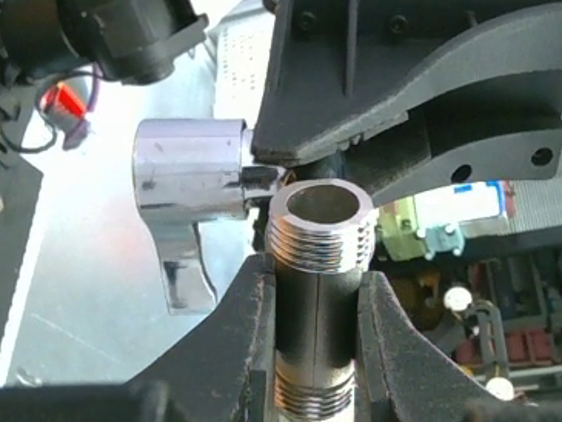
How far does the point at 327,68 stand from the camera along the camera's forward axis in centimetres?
19.6

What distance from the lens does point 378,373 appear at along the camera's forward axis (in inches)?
3.34

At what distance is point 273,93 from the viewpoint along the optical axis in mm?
185

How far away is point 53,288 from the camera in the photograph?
0.520 metres

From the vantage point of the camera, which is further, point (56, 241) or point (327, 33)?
point (56, 241)

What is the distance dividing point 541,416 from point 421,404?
4.1 centimetres

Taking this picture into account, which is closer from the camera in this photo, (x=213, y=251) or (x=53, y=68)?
(x=53, y=68)

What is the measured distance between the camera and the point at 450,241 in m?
4.264

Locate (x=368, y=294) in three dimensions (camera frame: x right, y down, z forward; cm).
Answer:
(1.6, 1.5, 11.8)

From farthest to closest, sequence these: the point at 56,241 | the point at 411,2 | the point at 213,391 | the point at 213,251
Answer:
the point at 213,251 > the point at 56,241 > the point at 411,2 > the point at 213,391

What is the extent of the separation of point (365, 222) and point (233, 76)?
82.1 centimetres

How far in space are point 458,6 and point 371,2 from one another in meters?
0.027

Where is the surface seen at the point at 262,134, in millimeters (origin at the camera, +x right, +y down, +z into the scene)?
(-4, -20, 172)

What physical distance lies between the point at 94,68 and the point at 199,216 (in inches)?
17.84

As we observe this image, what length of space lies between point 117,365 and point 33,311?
0.115 metres

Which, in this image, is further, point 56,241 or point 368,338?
point 56,241

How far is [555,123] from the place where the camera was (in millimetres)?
225

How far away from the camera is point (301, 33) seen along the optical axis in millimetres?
211

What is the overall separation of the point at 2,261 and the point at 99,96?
21.4 centimetres

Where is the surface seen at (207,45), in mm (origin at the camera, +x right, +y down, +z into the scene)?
(-100, -228, 916)

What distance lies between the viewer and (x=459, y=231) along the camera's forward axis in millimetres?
4222

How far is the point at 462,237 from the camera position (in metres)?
4.305

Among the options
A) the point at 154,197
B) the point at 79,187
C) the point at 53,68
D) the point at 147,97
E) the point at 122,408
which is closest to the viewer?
the point at 122,408
